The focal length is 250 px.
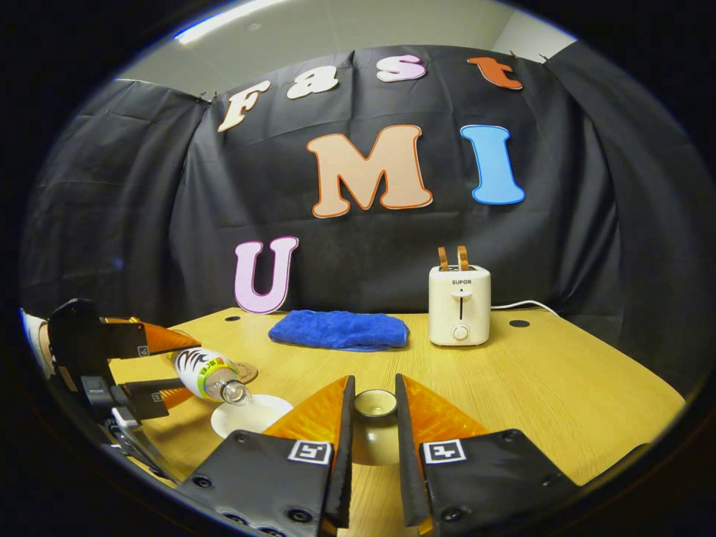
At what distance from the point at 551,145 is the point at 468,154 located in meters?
0.308

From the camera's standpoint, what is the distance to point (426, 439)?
0.065 meters

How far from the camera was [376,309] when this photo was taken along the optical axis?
2.590ft

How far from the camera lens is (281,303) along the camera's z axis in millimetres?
840

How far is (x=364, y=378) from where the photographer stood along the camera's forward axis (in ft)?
1.173

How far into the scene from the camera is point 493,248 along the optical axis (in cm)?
62.2

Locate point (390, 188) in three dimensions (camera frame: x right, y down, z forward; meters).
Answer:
(0.099, -0.290, 0.710)

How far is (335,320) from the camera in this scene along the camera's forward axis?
23.49 inches

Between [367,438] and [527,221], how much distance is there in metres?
0.737

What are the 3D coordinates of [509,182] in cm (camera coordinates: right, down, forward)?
(44.6, -30.2, 56.4)

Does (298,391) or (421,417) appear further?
(298,391)

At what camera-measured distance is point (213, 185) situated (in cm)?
92.4

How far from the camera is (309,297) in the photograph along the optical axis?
85.8 cm

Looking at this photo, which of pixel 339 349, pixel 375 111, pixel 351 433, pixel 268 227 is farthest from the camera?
pixel 268 227

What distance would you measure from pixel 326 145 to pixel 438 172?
0.406 m

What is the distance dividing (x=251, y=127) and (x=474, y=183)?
0.987 metres

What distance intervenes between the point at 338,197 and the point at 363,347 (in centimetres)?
54.1

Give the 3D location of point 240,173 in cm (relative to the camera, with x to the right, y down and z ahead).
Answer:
(-52.4, -47.4, 87.6)

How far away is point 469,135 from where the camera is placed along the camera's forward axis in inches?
23.12

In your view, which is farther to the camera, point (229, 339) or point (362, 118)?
point (362, 118)

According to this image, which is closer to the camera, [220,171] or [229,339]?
[229,339]

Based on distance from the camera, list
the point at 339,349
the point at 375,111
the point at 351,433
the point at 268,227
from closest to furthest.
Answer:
1. the point at 351,433
2. the point at 339,349
3. the point at 375,111
4. the point at 268,227

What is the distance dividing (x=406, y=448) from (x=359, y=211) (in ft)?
2.452
